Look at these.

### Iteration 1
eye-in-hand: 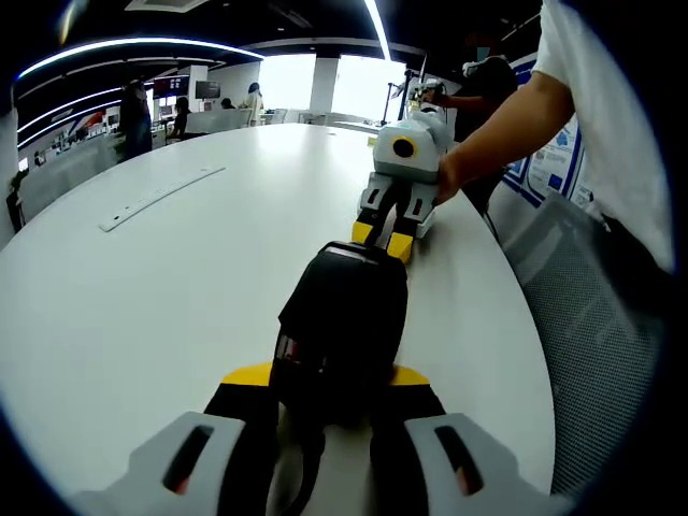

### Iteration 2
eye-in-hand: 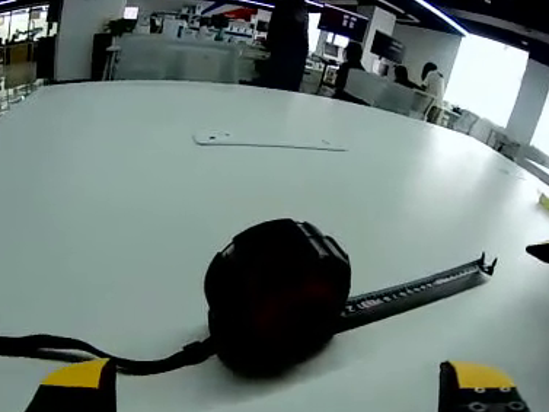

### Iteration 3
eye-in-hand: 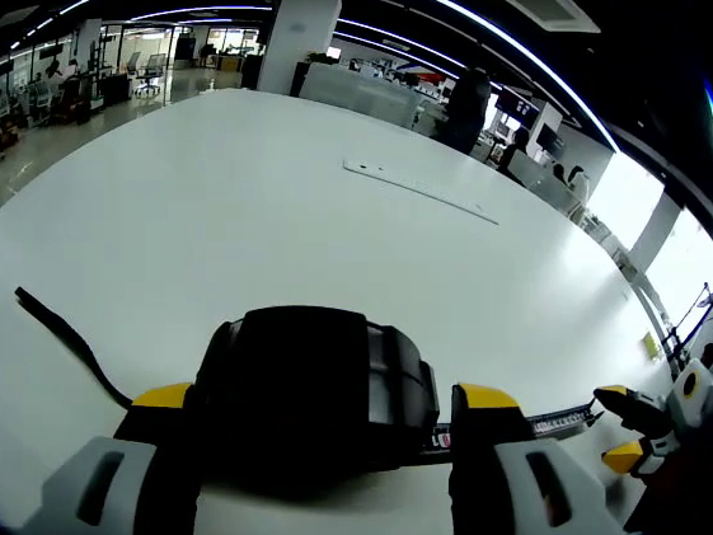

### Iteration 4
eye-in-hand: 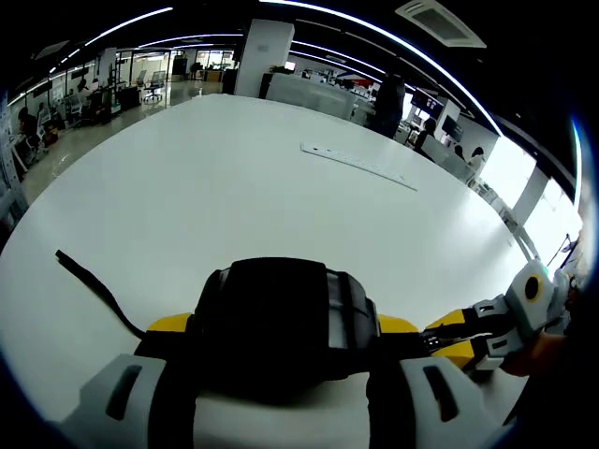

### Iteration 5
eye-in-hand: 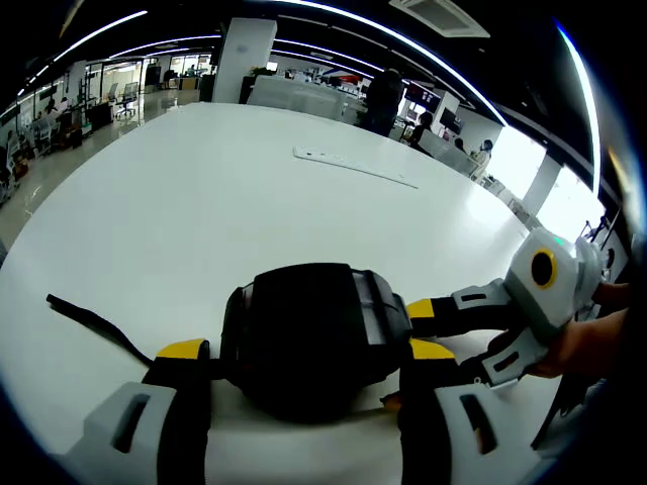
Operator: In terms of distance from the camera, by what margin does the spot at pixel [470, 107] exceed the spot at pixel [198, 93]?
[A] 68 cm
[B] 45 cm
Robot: A
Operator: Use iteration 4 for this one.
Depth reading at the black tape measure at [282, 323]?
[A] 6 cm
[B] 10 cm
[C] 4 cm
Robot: A
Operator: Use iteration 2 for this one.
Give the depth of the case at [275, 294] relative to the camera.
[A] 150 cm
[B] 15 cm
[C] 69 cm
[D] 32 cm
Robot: B
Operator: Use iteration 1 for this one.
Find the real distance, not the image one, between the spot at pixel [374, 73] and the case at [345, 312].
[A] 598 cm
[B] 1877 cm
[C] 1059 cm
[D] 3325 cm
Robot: A
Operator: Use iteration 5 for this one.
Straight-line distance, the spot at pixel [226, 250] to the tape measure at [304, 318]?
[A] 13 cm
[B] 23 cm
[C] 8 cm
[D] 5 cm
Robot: A
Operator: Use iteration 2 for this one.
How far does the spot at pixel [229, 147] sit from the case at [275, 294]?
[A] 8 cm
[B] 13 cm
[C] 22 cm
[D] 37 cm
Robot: D
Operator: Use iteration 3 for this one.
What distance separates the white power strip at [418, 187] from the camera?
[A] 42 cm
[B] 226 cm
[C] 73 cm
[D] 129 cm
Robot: A
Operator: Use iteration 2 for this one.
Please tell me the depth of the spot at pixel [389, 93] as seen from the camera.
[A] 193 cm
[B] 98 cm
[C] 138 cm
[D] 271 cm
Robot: A
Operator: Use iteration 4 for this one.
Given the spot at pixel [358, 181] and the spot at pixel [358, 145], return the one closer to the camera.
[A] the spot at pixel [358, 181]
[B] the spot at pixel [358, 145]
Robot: A
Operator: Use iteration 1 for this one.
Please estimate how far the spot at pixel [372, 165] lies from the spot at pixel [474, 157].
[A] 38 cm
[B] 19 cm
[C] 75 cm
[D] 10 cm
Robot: A
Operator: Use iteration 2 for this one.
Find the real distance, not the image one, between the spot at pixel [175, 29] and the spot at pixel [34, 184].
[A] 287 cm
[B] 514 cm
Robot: B
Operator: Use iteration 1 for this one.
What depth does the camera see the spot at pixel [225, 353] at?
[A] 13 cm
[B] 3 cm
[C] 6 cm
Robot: A
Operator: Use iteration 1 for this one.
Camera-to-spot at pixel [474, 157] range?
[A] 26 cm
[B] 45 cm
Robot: A
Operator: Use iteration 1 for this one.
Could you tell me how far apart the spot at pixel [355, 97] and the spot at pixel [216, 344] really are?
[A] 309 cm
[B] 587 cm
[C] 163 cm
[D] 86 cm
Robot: B
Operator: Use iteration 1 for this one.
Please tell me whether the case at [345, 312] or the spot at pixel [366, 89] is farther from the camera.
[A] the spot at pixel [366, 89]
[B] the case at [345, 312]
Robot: A
